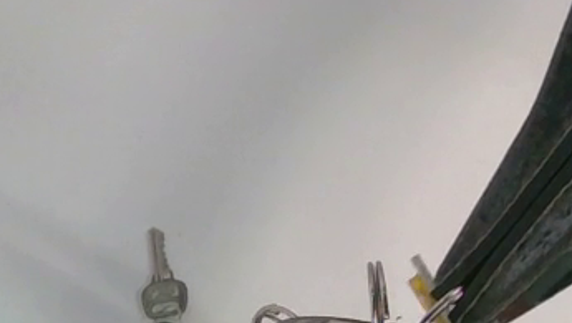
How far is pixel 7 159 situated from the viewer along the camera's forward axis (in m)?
0.449

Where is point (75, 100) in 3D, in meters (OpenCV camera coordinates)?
(-0.126, -0.035, 0.464)

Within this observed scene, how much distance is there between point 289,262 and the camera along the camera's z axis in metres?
0.407

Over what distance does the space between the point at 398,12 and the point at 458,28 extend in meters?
0.041

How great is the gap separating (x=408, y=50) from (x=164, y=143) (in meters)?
0.163

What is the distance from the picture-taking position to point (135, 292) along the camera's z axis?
406 millimetres

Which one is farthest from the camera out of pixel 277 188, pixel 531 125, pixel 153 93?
pixel 153 93

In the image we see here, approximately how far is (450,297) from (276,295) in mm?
290

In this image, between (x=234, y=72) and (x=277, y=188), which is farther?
(x=234, y=72)

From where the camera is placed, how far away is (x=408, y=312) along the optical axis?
0.388 meters

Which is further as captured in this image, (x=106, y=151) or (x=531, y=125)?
(x=106, y=151)

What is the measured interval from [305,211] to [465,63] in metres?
0.143

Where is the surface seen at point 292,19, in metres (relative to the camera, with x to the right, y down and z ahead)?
(0.006, -0.091, 0.480)

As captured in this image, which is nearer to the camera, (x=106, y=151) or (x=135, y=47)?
(x=106, y=151)

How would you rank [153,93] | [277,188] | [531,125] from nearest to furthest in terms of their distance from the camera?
[531,125]
[277,188]
[153,93]

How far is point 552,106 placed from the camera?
0.306 ft

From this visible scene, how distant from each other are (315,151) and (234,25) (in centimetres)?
10.4

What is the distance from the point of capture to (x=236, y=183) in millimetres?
431

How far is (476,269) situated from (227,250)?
311mm

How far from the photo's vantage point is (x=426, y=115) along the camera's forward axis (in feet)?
1.449

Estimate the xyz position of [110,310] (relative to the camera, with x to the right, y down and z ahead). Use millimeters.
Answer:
(-96, 83, 403)

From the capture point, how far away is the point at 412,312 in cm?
38.7

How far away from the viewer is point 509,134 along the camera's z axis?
0.431 metres
